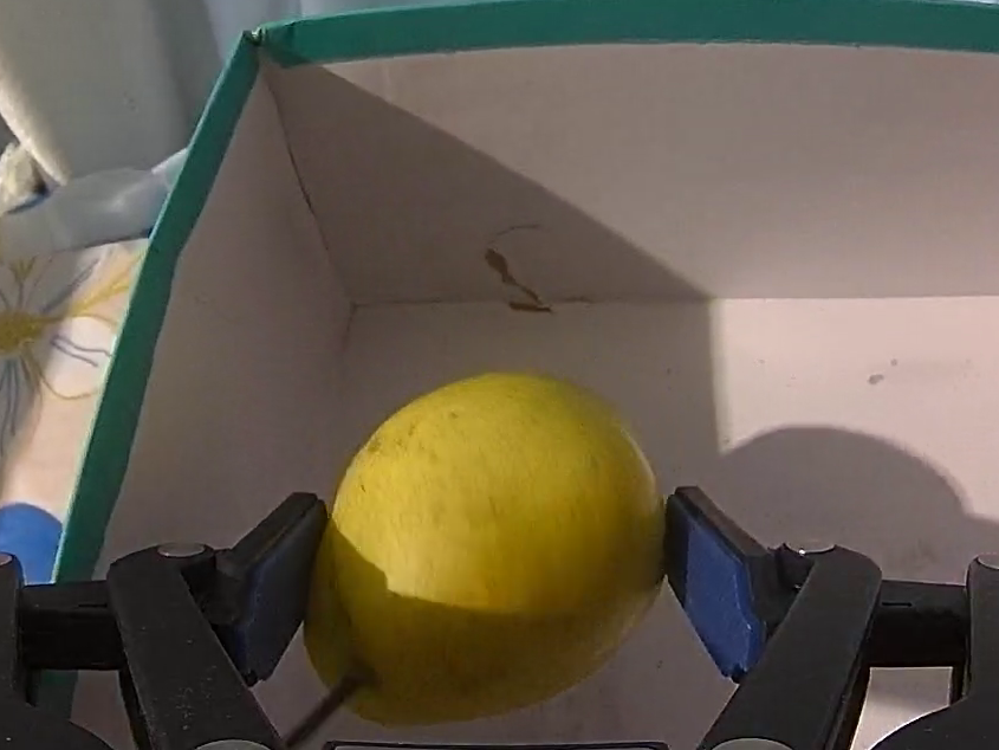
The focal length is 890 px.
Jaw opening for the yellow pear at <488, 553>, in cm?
5.1 cm
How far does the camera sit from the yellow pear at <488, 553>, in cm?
11.4 cm
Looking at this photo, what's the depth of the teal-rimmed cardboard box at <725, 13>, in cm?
18.0 cm
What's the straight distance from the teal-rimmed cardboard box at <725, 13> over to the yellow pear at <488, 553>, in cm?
12.6 cm
